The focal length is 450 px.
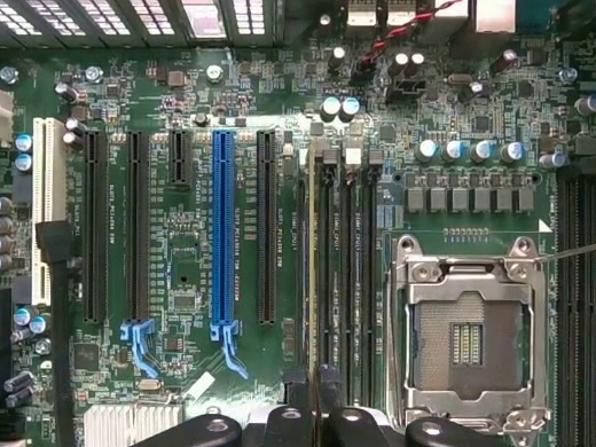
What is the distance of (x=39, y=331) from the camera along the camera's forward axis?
0.204m

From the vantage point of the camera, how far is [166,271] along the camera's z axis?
0.707ft

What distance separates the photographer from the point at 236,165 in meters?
0.218

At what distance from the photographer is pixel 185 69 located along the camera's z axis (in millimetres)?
219

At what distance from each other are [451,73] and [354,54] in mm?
48

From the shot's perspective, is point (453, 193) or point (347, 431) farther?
point (453, 193)

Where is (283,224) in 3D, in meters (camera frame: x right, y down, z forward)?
(-0.007, 0.000, 0.218)

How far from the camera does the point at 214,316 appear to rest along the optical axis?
0.207 metres

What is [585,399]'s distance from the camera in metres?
0.219

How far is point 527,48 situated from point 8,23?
0.242m

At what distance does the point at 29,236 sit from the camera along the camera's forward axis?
0.213m

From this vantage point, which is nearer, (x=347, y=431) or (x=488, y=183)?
(x=347, y=431)

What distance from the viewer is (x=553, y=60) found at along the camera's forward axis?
0.748ft

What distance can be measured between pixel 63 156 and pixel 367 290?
0.159 meters

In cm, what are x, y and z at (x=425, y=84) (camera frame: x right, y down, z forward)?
(5.9, -6.4, 21.2)

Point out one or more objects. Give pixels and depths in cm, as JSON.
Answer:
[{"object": "green circuit board", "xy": [182, 248], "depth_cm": 21.6}, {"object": "processor socket", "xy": [469, 336], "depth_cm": 22.0}, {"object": "silvery heat sink", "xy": [131, 428], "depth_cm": 20.5}]

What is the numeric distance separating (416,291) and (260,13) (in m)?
0.142
